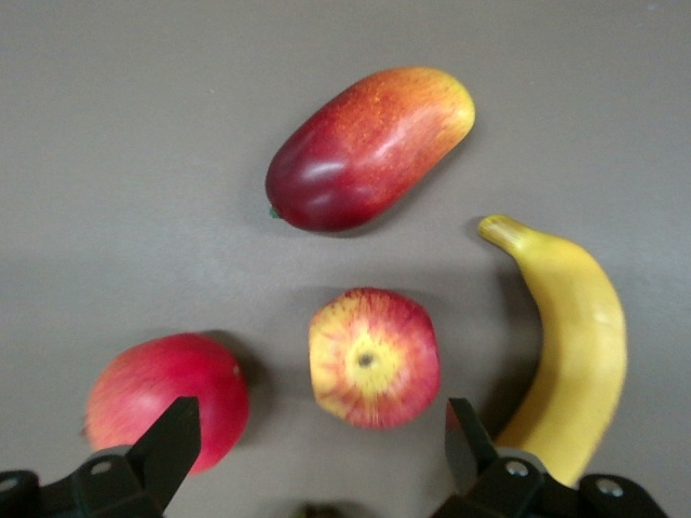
Knock the banana into the apple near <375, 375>: which way does the apple go on camera, left or right? -> left
Copying the photo's arrangement of the apple and the banana onto a shelf, which side would the apple occupy, left or right? -> left
Counting pixel rows from the top of the image, which of the mango-like fruit near <378, 137> or the apple has the lower row index? -> the mango-like fruit
